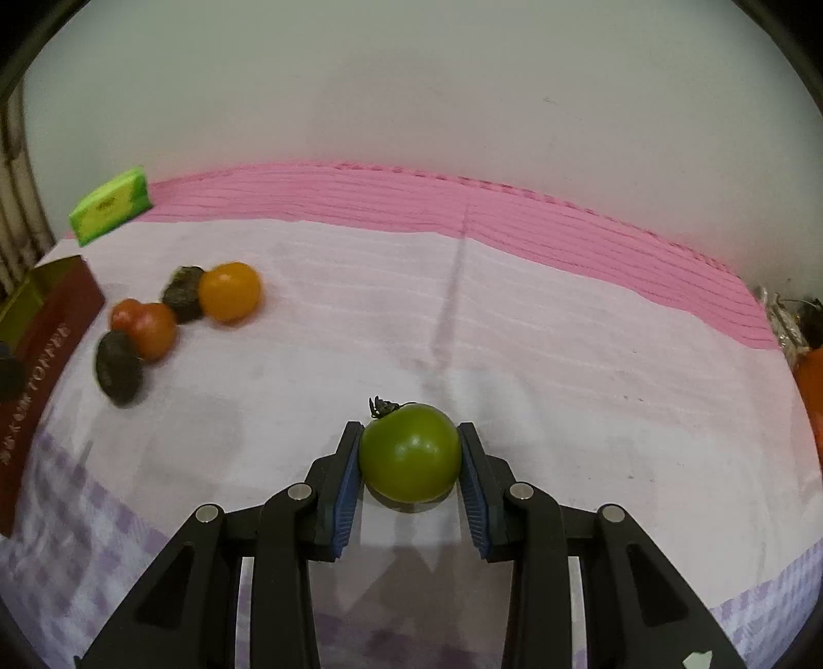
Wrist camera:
The round green tomato width? I need it in inches.
~1.3 inches

Estimate how far from the lens the round green tomato is. I need it in inches.
~3.7 inches

